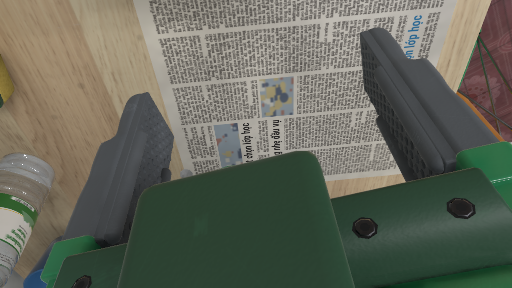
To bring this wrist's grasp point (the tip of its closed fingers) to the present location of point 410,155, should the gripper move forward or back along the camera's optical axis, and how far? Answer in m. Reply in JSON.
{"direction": "back", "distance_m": 0.046}

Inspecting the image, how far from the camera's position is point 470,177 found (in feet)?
0.226

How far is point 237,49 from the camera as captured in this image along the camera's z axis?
33.8 cm

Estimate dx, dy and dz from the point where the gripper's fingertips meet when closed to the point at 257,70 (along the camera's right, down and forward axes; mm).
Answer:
(1, -50, 199)

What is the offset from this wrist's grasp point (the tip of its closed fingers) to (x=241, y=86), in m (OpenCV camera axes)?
(-0.016, -0.036, 0.211)

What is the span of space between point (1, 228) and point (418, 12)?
1.468 feet

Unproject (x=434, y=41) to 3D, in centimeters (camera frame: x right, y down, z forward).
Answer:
(17.7, -10.2, 34.7)

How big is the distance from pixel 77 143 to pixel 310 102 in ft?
0.890

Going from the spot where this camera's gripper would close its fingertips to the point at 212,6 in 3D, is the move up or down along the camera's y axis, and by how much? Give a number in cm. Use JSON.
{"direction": "up", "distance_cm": 9.7}

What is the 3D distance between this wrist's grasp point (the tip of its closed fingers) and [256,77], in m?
0.209

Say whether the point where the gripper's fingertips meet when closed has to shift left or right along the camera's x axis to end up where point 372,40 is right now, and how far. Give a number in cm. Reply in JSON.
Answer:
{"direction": "right", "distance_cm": 4.4}

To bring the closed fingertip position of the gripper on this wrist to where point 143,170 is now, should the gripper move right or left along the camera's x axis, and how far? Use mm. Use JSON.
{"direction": "left", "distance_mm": 43}

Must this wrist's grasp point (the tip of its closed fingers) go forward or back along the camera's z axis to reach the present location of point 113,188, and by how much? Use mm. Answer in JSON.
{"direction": "back", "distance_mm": 44}

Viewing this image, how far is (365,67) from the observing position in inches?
5.60

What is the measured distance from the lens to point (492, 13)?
4.218 feet

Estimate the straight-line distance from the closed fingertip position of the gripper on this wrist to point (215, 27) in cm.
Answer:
18.9

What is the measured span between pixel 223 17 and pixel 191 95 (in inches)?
3.61

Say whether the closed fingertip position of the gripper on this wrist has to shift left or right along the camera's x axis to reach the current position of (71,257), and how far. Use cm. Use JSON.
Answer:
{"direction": "left", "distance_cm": 4.4}

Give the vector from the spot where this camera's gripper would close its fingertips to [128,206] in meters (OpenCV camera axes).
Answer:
(-0.041, 0.044, -0.047)

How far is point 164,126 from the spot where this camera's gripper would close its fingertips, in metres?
0.047
